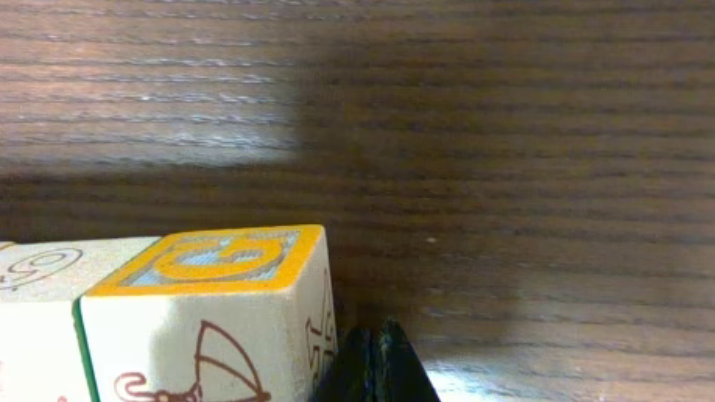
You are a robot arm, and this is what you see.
Measured from the camera, the spot at (x=545, y=66) is 3.3 inches away.
The spot at (x=630, y=268) sits 3.5 inches from the camera.
The spot at (x=195, y=45) is at a depth of 3.4 inches.
